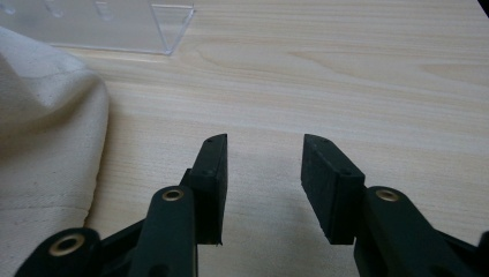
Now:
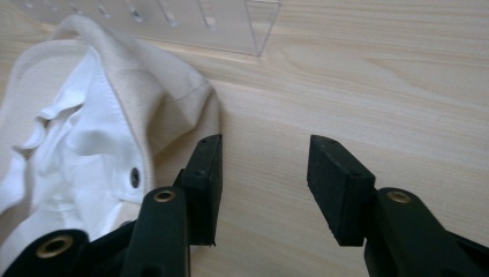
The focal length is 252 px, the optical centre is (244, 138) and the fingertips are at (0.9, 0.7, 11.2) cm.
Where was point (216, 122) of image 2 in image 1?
[102, 121]
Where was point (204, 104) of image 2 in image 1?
[82, 93]
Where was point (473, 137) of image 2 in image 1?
[409, 117]
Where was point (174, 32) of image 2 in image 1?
[64, 34]
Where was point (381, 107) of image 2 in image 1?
[309, 95]
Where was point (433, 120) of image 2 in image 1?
[363, 103]
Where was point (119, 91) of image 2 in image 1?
out of view
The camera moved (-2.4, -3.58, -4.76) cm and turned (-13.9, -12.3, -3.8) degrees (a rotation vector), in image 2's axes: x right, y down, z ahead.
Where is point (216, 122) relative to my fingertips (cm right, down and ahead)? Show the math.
Match in image 1: (102, 121)
Lens distortion: small
Corrected for the turn = (102, 121) rotated by (13.9, 12.3, 3.8) degrees = (165, 54)
Disparity in y = 54 - 122 = -68 px
Pixels from centre = 54 - 138 = -84 px
Depth = (focal length * move down - pixels from centre * move ahead) / disparity = (252 * (-3.58) - (-84) * (-4.76)) / (-68) = (-902.16 - 399.84) / (-68) = -1302 / (-68) = 19.1 cm
Right of the camera = (x - centre x) * depth / focal length = (216 - 244) * 19.1 / 252 = -2.1 cm
Down from the camera = (y - centre y) * depth / focal length = (122 - 138) * 19.1 / 252 = -1.2 cm
Offset = (right, down, depth) - fingertips = (-2.1, -1.2, 19.1) - (0.9, 0.7, 11.2) = (-3.0, -1.9, 7.9) cm
Is that point where the fingertips would close? no
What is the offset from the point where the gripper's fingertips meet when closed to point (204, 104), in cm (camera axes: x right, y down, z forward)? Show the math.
Match in image 1: (82, 93)
Lens distortion: small
Corrected for the turn = (82, 93) rotated by (13.9, 12.3, 3.8) degrees = (146, 25)
Disparity in y = 25 - 104 = -79 px
Pixels from centre = 25 - 138 = -113 px
Depth = (focal length * move down - pixels from centre * move ahead) / disparity = (252 * (-3.58) - (-113) * (-4.76)) / (-79) = (-902.16 - 537.88) / (-79) = -1440.04 / (-79) = 18.2 cm
Right of the camera = (x - centre x) * depth / focal length = (204 - 244) * 18.2 / 252 = -2.9 cm
Down from the camera = (y - centre y) * depth / focal length = (104 - 138) * 18.2 / 252 = -2.5 cm
Offset = (right, down, depth) - fingertips = (-2.9, -2.5, 18.2) - (0.9, 0.7, 11.2) = (-3.8, -3.2, 7.0) cm
Is that point where the fingertips would close? no
